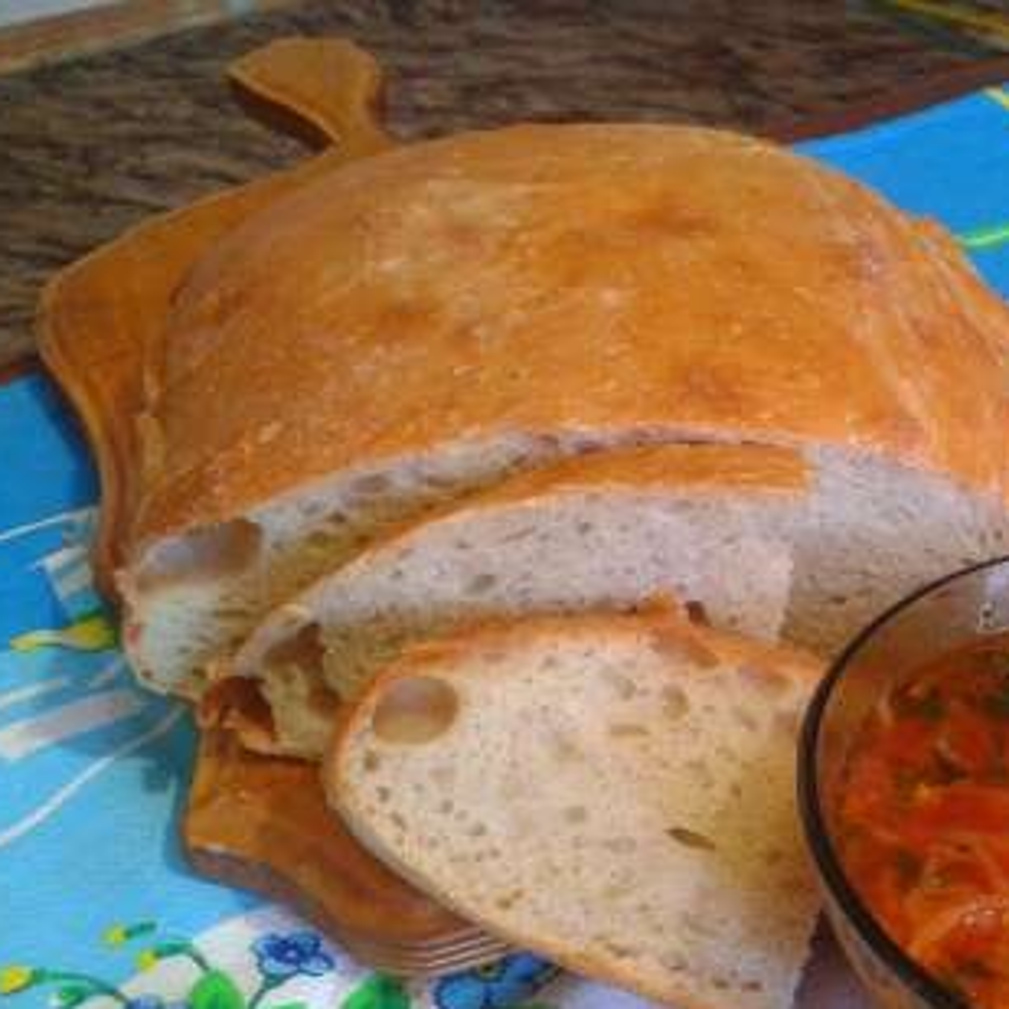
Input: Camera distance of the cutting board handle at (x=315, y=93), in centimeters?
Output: 82.5 centimeters from the camera.
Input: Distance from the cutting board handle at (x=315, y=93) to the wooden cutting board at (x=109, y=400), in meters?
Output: Somewhere around 0.158 meters.
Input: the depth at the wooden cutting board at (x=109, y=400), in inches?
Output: Somewhere near 27.7 inches.
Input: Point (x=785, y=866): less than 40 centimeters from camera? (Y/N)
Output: N.
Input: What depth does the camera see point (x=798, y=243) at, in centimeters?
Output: Estimated at 64.0 centimeters.
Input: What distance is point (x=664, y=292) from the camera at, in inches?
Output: Somewhere near 24.0 inches.
